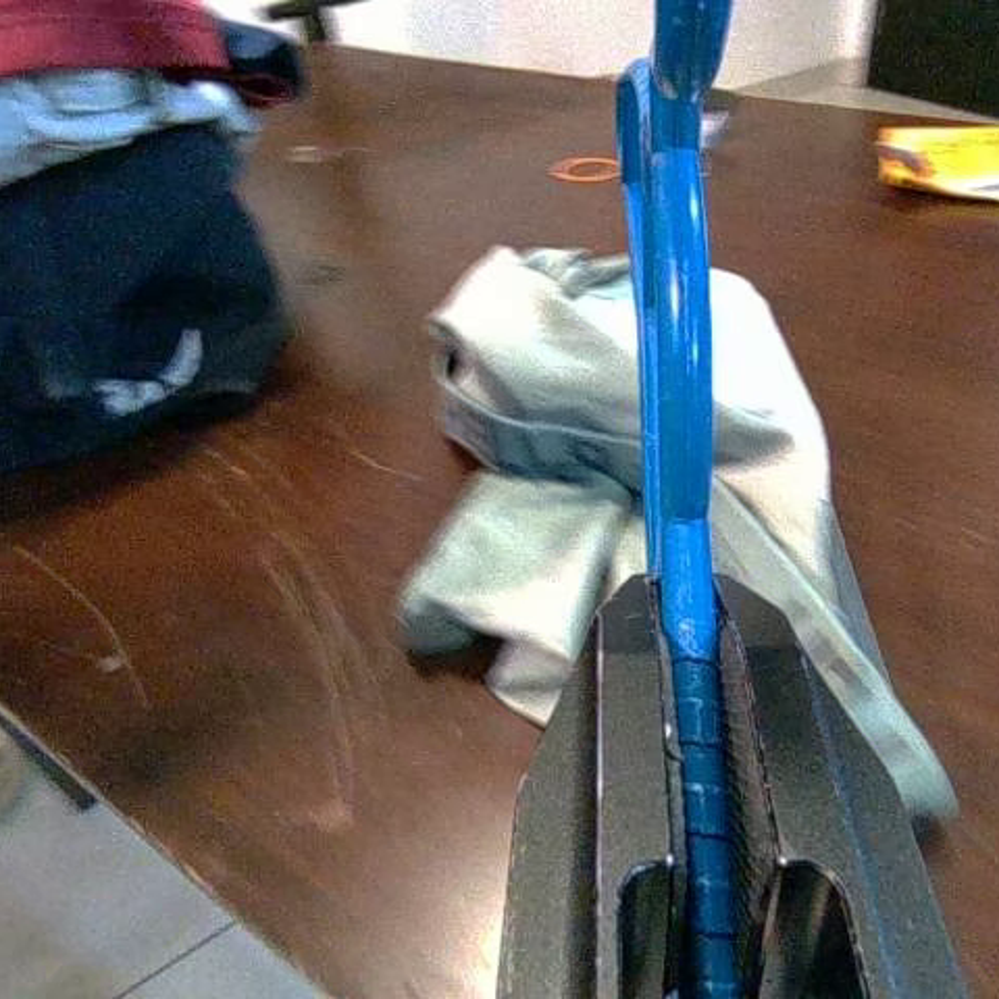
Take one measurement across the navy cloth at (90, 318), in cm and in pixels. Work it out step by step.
Real size: about 11.2 cm
Endpoints: (42, 173), (129, 434)
Size in the image = sqrt((129 - 42)^2 + (434 - 173)^2) = 275 px
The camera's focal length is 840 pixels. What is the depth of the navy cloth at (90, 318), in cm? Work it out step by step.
Depth = focal length * real size / size in the image = 840 * 11.2 / 275 = 34.2 cm
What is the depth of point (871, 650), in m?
0.26
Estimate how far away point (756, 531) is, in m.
0.28
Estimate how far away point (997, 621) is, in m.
0.27
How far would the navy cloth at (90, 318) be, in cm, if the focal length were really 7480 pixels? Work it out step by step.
Depth = focal length * real size / size in the image = 7480 * 11.2 / 275 = 304.6 cm
